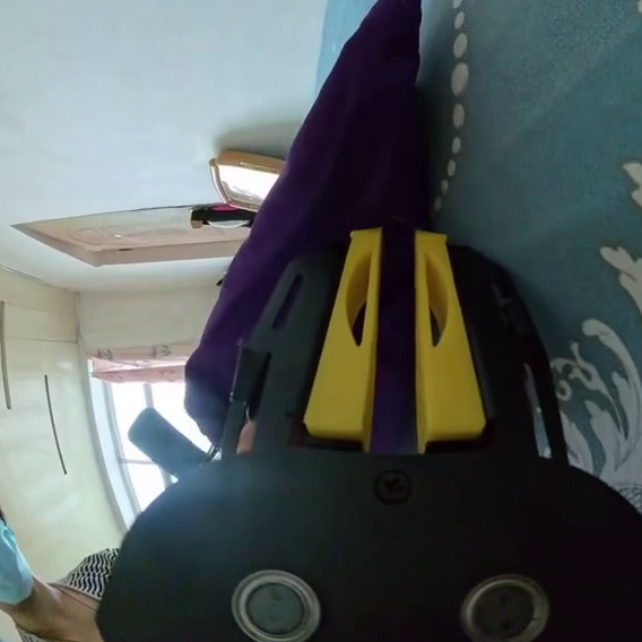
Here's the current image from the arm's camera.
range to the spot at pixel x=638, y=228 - 60 millimeters
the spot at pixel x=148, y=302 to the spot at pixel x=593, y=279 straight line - 4201 millimeters
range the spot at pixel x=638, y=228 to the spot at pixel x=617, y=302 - 27 millimeters
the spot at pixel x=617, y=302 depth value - 75 millimeters
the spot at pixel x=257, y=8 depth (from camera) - 456 millimeters
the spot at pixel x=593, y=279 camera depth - 84 millimeters
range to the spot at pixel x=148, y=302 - 3663 millimeters
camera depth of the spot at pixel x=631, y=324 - 71 millimeters
